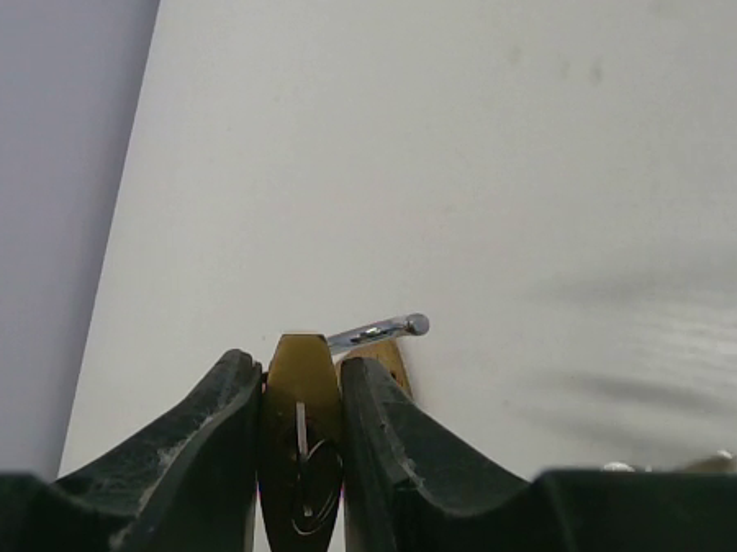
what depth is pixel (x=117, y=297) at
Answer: 676 millimeters
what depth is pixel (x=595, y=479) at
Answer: 34 millimeters
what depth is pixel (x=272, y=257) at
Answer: 427 millimeters
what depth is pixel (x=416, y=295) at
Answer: 312 millimeters
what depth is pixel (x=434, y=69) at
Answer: 337 millimeters
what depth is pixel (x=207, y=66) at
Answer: 602 millimeters
